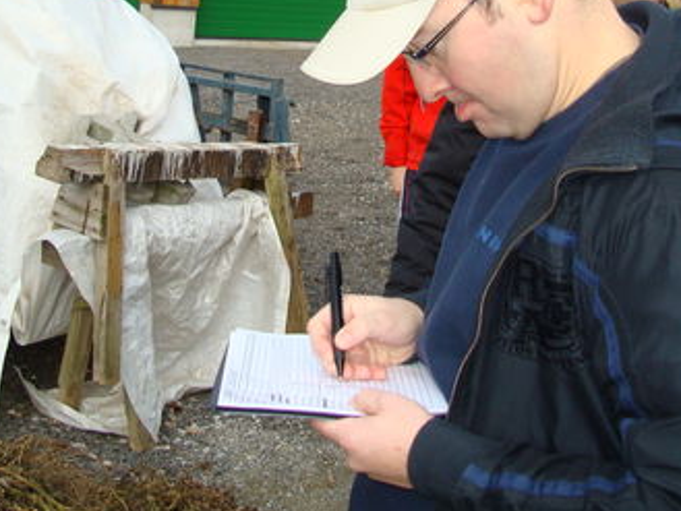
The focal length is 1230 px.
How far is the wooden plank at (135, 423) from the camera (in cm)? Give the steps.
Endpoints: (122, 391), (154, 444)
Real size ~ 22.5 cm
Size in the image = sqrt((154 - 122)**2 + (444 - 391)**2) = 62 px
Distance from the camera = focal length * real size / size in the image = 1230 * 22.5 / 62 = 446.4 cm
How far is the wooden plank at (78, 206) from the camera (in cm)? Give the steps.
Endpoints: (78, 182), (79, 233)
Real size ~ 19.3 cm
Size in the image = sqrt((79 - 78)**2 + (233 - 182)**2) = 51 px
Distance from the camera = focal length * real size / size in the image = 1230 * 19.3 / 51 = 465.5 cm
